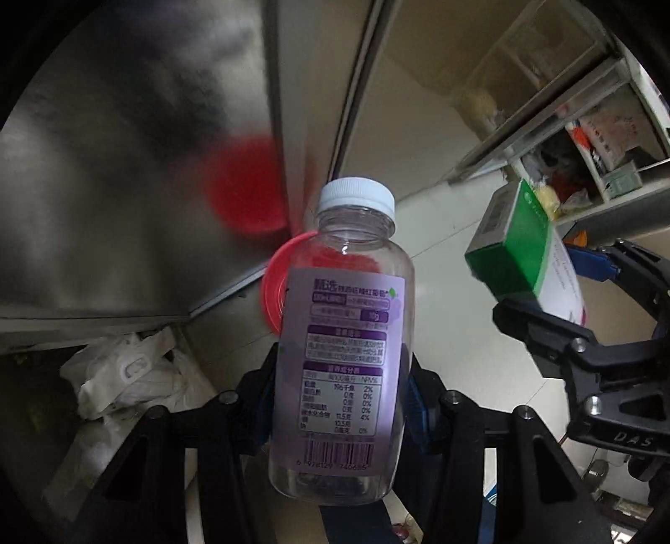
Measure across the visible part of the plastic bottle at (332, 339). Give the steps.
Real span ~ 4.7 cm
Opposite edges: (281, 334), (411, 348)
Span in the image = sqrt((411 - 281)**2 + (348 - 334)**2) = 131 px
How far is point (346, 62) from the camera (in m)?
0.126
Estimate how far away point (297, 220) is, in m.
0.407
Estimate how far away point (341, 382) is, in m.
0.080
